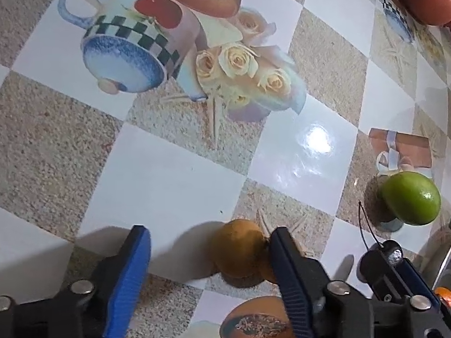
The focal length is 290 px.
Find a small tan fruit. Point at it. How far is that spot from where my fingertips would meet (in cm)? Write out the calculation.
Where the fingertips would meet: pixel (206, 231), depth ≈ 13.1 cm
Small tan fruit: pixel (239, 244), depth ≈ 11.8 cm
Ahead = object depth - fingertip depth = 11.8 - 13.1 = -1.3 cm
Right of the fingertips ≈ 1.4 cm
Down from the fingertips ≈ 0.2 cm
Total distance = √(ahead² + right² + down²) = √((-1.3)² + 1.4² + 0.2²) = 1.9 cm
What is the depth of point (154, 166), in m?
0.13
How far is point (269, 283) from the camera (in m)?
0.14
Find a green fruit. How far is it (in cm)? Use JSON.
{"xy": [411, 197], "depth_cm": 15.3}
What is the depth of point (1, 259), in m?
0.10
